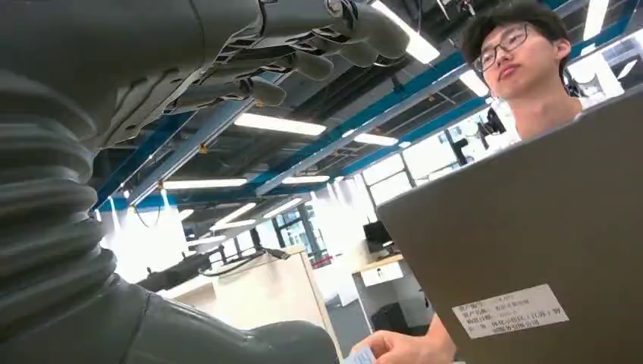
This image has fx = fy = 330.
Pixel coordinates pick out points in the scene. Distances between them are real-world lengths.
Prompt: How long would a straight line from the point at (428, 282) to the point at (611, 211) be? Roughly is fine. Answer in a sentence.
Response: Between the point at (428, 282) and the point at (611, 211), the distance is 5 inches.

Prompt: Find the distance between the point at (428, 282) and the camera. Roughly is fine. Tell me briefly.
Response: The depth of the point at (428, 282) is 10 inches.

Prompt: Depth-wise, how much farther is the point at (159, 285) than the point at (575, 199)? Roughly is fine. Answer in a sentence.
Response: The depth gap between the point at (575, 199) and the farther point at (159, 285) is 18 inches.

